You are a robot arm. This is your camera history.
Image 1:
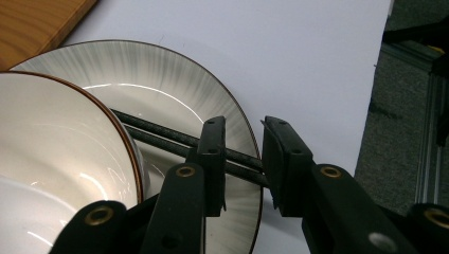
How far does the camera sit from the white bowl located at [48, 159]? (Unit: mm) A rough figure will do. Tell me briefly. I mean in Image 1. Its depth is about 122 millimeters.
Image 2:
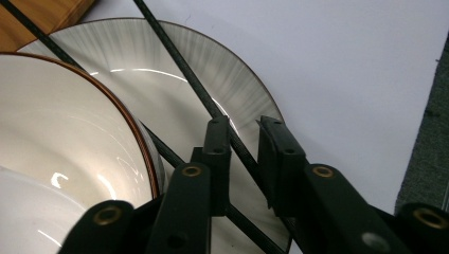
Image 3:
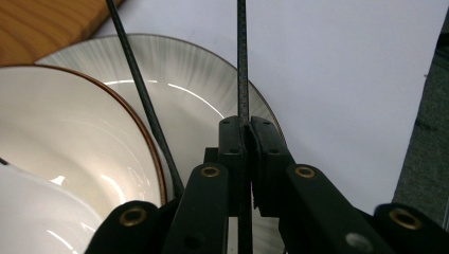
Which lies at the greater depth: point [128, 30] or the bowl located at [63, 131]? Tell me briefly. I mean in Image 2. point [128, 30]
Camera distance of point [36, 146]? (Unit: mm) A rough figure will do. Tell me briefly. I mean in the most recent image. 108 millimeters, roughly.
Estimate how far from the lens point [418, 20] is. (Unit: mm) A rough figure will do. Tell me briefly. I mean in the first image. 1091 millimeters, roughly.
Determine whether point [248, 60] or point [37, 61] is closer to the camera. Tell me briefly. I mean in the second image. Point [37, 61] is nearer the lens.
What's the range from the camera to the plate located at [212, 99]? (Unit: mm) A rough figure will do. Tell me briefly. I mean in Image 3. Maybe 148 millimeters.
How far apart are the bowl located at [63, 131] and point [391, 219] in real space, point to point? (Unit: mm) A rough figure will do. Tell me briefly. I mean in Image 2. I get 129 millimeters.
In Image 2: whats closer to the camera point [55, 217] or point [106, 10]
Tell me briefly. Point [55, 217] is closer to the camera.
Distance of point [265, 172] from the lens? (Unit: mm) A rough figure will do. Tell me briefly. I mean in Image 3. I'd estimate 78 millimeters.
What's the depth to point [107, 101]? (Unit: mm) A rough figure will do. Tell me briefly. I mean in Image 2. 75 millimeters, roughly.
